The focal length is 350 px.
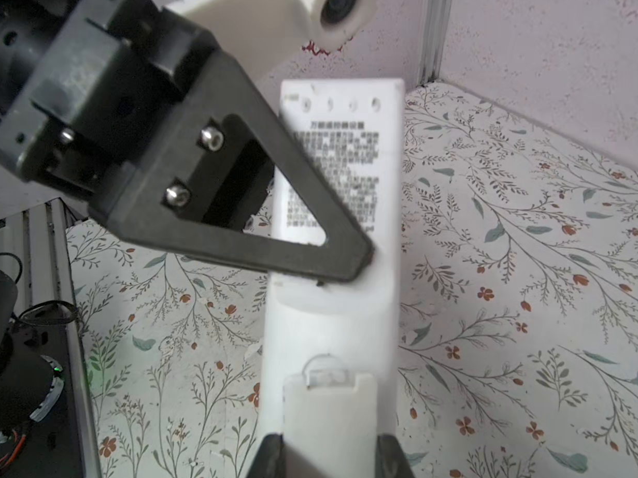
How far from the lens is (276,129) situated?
118 millimetres

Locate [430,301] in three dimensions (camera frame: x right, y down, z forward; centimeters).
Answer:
(11.9, 6.2, 36.2)

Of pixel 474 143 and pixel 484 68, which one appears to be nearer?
pixel 474 143

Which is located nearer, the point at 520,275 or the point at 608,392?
the point at 608,392

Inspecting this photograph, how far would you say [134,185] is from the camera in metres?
0.11

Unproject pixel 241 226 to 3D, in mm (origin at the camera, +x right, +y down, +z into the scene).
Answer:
(-33, -5, 150)

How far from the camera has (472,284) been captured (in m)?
0.37

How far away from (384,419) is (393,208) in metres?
0.07

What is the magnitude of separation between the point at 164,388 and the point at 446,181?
423 mm

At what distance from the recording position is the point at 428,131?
1.923 feet

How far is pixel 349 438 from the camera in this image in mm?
85

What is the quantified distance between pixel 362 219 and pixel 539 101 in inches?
25.37

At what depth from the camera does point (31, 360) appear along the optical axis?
0.30 meters

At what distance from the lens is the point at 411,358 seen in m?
0.32

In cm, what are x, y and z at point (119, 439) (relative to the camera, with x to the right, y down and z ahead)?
(-16.9, 16.1, 29.5)

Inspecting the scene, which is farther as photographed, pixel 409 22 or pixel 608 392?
pixel 409 22

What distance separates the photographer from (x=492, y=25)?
63.1 centimetres

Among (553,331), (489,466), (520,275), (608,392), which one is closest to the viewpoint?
(489,466)

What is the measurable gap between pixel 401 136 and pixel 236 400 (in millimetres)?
270

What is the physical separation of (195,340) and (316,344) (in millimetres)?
275

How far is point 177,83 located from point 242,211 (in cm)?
5.2

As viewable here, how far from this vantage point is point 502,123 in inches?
23.16

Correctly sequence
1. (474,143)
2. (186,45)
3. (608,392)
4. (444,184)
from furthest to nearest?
1. (474,143)
2. (444,184)
3. (608,392)
4. (186,45)
